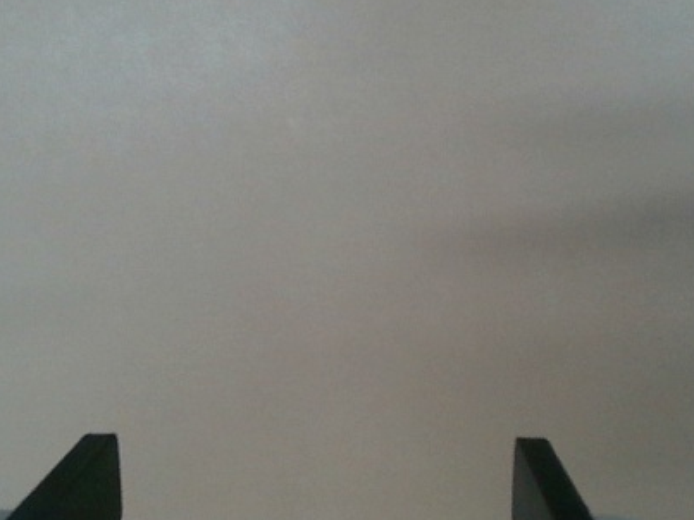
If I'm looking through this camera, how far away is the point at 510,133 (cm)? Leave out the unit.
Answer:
55.9
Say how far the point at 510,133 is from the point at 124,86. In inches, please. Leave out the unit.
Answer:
13.2
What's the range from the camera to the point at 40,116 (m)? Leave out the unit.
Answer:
0.589
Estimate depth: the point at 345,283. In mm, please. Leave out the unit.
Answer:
607
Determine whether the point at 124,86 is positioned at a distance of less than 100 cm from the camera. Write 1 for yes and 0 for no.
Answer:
1
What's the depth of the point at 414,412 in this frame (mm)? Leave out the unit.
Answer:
638
